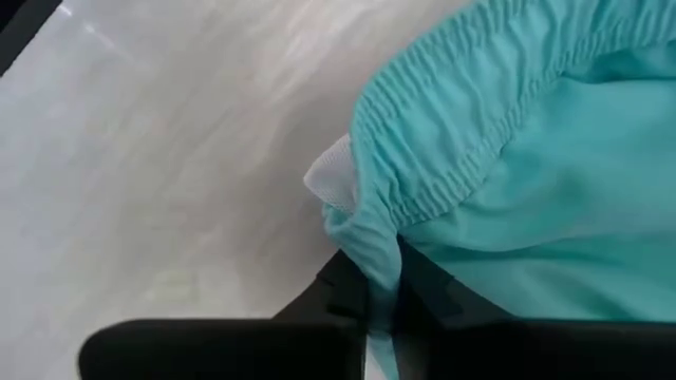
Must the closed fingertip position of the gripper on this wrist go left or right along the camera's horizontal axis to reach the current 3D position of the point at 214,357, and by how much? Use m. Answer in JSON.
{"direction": "left", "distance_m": 0.024}

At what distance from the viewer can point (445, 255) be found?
11.6 cm

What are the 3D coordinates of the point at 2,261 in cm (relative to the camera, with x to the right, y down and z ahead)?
(-9.2, 1.9, 9.3)

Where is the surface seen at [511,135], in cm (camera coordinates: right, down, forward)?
(5.9, -1.9, 11.8)

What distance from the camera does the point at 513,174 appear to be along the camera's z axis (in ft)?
0.38

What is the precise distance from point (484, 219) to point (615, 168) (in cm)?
4.7

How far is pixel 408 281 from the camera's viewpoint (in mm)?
76

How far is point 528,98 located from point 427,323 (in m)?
0.09

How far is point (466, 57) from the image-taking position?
11.1 cm

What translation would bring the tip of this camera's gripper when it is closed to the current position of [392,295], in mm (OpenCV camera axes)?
(2, 6, -28)

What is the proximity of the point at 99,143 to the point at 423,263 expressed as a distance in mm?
91

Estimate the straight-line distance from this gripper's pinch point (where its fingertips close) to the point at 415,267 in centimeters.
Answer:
2.9

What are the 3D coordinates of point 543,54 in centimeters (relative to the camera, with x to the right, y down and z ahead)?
(6.8, -4.6, 11.4)

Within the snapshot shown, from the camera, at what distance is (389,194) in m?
0.11

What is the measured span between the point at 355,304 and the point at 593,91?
0.11 m

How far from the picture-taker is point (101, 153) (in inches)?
3.66

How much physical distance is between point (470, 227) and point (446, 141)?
0.098 feet

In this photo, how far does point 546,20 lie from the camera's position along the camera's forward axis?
0.11m

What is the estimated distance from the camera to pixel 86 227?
9.5 cm

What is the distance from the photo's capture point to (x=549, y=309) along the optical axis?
11.6 cm
